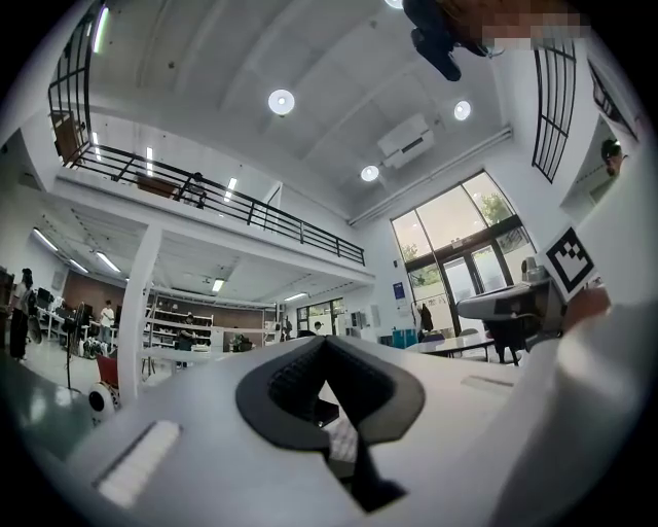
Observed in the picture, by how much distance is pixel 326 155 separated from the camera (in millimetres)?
4603

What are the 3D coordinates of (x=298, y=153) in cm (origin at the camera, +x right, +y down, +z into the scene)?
(-90.2, -353.6, 449.7)

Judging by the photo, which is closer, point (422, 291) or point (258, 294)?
point (422, 291)

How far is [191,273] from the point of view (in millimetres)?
3517

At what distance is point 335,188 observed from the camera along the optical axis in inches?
227.96

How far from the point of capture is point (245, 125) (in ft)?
11.246

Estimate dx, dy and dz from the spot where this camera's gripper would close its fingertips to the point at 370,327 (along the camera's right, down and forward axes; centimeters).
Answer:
(131.7, 193.7, 421.4)

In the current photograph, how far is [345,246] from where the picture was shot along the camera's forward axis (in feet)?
16.830

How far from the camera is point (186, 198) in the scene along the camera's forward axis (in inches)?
81.75

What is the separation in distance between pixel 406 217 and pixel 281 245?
14.590 feet

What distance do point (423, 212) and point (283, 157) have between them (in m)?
4.883

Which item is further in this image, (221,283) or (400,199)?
(400,199)

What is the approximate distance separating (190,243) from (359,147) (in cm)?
523.4

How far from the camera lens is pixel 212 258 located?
10.012ft

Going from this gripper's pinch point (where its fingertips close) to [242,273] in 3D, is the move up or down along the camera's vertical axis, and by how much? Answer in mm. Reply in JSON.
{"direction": "down", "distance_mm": 278}

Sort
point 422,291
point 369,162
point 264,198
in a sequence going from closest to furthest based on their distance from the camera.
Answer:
point 422,291 < point 369,162 < point 264,198

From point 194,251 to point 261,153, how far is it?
3121 millimetres

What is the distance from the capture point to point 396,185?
16.137 feet

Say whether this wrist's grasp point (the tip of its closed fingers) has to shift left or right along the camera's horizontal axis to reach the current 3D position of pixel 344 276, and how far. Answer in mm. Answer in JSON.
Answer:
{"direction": "right", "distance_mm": 495}

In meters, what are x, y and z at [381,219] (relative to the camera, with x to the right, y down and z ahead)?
(2.087, -1.546, 5.522)

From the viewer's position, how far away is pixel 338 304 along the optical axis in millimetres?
6444

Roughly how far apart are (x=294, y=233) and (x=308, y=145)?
305.5 centimetres

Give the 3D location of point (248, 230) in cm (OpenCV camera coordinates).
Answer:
(-135.1, -54.0, 251.5)

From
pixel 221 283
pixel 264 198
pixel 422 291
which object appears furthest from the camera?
pixel 264 198

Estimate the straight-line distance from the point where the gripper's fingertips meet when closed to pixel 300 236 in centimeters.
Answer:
374.6

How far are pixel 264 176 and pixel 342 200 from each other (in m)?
3.145

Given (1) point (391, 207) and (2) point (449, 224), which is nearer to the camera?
(2) point (449, 224)
